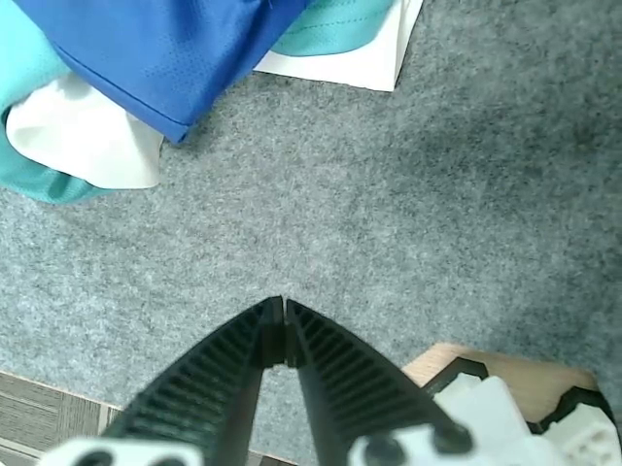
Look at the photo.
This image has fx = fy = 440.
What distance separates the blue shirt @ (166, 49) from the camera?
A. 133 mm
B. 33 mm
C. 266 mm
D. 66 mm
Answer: A.
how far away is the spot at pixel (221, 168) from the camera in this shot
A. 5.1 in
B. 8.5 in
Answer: B.
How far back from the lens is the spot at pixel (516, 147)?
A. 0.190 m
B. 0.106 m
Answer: A.
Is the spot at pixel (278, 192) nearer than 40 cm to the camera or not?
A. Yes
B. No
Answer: A.
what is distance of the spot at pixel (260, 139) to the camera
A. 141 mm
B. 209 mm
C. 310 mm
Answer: B.
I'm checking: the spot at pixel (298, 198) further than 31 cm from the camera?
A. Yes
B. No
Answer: B.
